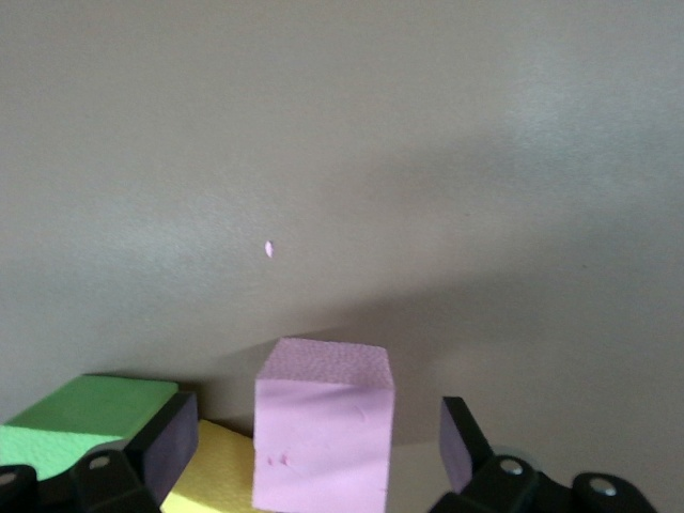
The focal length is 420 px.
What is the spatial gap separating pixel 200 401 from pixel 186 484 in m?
0.053

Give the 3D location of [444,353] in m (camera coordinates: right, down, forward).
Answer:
(0.056, 0.053, 0.236)

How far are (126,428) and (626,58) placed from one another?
0.311m

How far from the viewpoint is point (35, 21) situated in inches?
8.61

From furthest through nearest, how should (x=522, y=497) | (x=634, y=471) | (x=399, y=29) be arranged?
(x=634, y=471) → (x=399, y=29) → (x=522, y=497)

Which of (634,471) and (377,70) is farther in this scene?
(634,471)

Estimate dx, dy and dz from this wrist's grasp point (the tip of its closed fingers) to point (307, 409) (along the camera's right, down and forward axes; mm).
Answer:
(-6, 3, 16)

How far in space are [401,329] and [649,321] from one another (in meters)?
0.139

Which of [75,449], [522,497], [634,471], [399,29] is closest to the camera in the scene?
[522,497]

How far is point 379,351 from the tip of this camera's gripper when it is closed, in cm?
7.2

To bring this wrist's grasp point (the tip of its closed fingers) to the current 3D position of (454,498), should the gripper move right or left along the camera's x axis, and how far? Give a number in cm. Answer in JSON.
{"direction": "right", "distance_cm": 3.3}

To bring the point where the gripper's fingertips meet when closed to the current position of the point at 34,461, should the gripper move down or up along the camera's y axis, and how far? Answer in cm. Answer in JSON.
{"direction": "down", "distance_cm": 3.1}

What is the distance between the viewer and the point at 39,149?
0.228 metres

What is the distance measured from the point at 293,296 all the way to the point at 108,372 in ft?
0.398

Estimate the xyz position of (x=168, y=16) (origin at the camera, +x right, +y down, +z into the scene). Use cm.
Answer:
(-9.3, -12.9, 21.6)

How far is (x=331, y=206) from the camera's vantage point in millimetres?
227

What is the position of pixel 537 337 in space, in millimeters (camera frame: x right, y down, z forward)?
(108, 43, 233)

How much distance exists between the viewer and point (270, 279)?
0.233 metres

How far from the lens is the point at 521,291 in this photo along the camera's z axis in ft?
0.754

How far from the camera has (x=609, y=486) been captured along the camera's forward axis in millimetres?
94

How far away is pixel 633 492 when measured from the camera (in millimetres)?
95

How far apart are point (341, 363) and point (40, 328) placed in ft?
0.598

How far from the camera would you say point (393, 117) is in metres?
0.219

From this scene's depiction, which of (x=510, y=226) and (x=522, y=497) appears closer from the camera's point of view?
(x=522, y=497)

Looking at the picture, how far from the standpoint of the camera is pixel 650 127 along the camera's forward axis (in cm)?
21.6

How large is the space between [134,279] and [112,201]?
0.045 meters

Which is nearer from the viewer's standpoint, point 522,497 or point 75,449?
point 522,497
